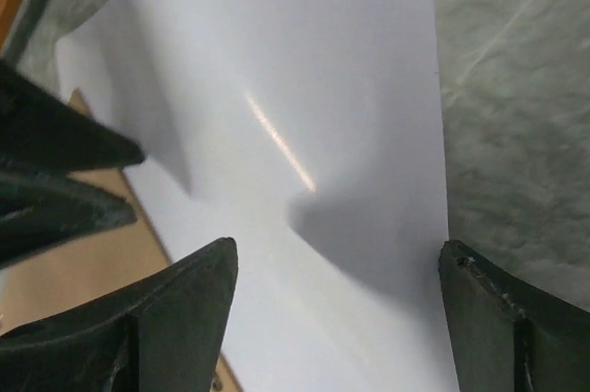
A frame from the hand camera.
Query: What side-to-side motion aligns the claw with the white sheet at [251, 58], in centimeters? A rough figure will do. Just the number. Count right as positive.
Result: -4
Query: What is the projected distance from the fingertips to the white sheet along the approach direction, in centimeters? A rough figure will do. Just the number.
Result: 9
